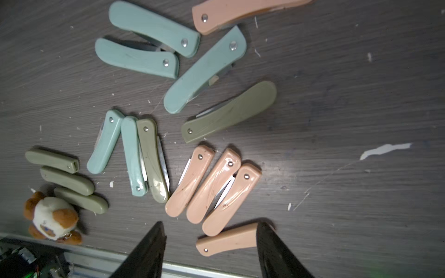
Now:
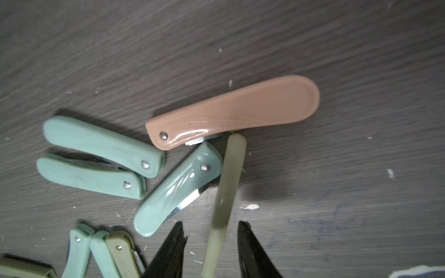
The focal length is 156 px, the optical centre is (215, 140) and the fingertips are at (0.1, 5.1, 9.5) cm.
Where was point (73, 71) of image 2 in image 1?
out of view
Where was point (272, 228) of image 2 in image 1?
[274, 111]
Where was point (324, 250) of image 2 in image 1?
[312, 131]
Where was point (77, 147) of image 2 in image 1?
[132, 28]
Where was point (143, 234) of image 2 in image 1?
[170, 112]
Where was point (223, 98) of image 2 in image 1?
out of view
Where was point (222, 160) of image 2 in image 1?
[246, 42]
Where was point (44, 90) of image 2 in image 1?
out of view
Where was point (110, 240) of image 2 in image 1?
[140, 121]
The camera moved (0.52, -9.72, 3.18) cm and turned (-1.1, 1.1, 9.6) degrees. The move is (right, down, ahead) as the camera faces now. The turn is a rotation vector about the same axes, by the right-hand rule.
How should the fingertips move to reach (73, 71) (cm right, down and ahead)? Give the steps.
Match in image 1: out of view, so can't triangulate
Estimated depth: about 11.0 cm
Right of the camera: about -10.1 cm
Down from the camera: about -4.5 cm
Offset = (right, down, depth) - fingertips = (-10.1, -4.5, 11.0) - (0.1, 5.1, 9.5) = (-10.2, -9.6, 1.5) cm
Between the fingers? no
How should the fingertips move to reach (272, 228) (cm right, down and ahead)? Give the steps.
Match in image 1: (274, 111)
Lens distortion: small
Without the rotation = (274, 111) rotated by (1.1, -1.1, -9.6) degrees = (265, 99)
Parallax in y = 99 - 228 = -129 px
Pixels from centre = 99 - 140 = -41 px
Depth = (focal length * move down - pixels from centre * move ahead) / parallax = (156 * (-9.72) - (-41) * 3.18) / (-129) = (-1516.32 - (-130.38)) / (-129) = -1385.94 / (-129) = 10.7 cm
Right of the camera: about 4.0 cm
Down from the camera: about 5.6 cm
Offset = (right, down, depth) - fingertips = (4.0, 5.6, 10.7) - (0.1, 5.1, 9.5) = (3.9, 0.5, 1.2) cm
Between the fingers? maybe
